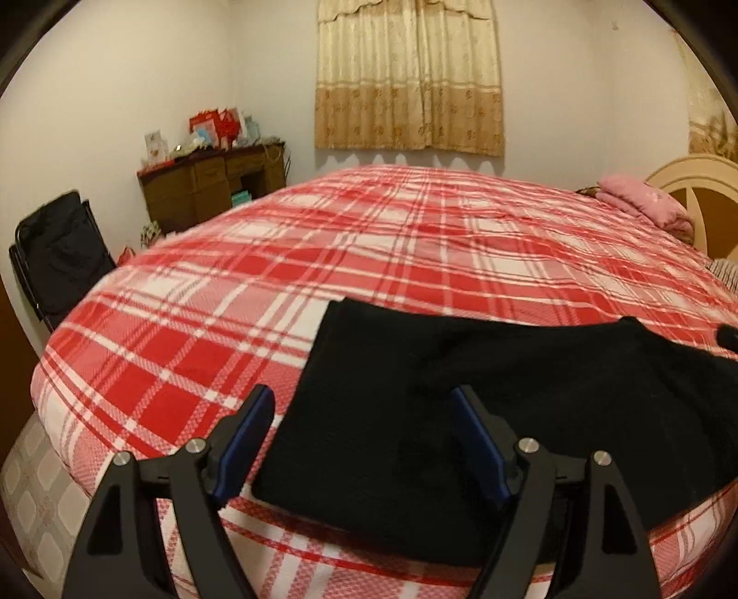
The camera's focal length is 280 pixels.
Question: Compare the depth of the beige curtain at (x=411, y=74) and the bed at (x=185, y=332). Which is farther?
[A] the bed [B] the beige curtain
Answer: B

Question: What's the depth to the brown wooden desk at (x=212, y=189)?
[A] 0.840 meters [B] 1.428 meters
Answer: B

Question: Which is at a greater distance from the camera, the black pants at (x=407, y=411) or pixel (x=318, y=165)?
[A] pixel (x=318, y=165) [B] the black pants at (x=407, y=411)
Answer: A

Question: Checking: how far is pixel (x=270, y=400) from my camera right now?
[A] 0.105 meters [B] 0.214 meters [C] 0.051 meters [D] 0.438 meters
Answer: A

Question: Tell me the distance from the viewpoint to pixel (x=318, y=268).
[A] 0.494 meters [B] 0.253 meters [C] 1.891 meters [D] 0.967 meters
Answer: B

